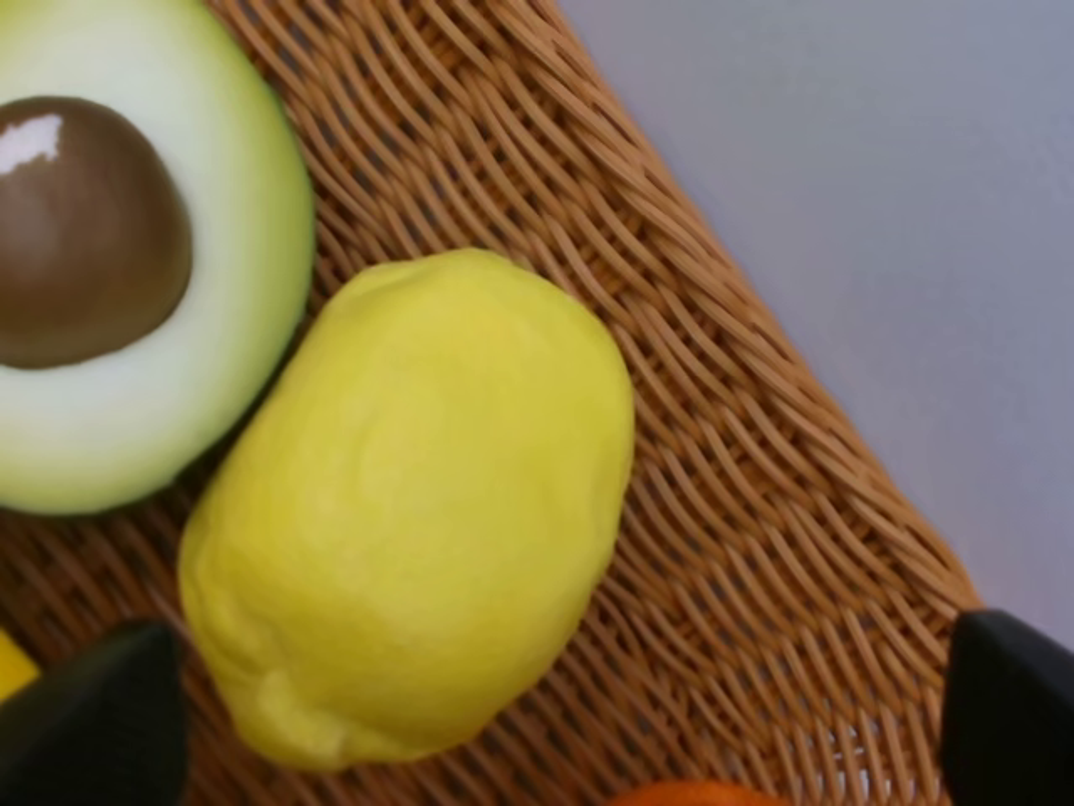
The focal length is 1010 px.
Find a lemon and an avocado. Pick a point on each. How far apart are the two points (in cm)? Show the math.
Lemon: pixel (411, 506), depth: about 13.3 cm
Avocado: pixel (118, 252), depth: about 13.4 cm
Gap in the image plane: about 5.1 cm
Depth gap = 13.4 - 13.3 = 0.1 cm
Total distance = sqrt(gap in the image plane^2 + depth gap^2) = sqrt(5.1^2 + 0.1^2) = 5.1 cm
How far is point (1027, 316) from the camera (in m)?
0.192
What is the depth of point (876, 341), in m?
0.200
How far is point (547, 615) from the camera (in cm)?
14.0
